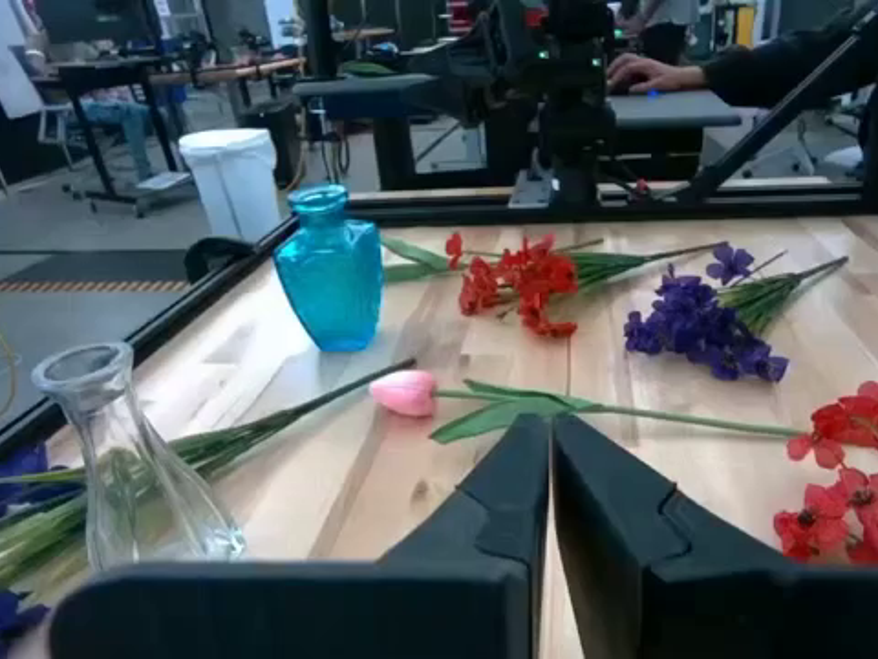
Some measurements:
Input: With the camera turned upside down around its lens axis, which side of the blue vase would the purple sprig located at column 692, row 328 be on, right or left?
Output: Left.
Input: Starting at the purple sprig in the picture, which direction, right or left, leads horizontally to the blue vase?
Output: Left.
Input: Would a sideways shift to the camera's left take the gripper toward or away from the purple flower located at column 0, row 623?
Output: Toward.
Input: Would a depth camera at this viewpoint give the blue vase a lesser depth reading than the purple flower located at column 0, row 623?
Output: No.
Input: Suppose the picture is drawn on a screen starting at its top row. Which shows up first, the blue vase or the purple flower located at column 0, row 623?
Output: The blue vase.
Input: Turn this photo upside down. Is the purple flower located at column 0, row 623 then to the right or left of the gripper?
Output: Right.
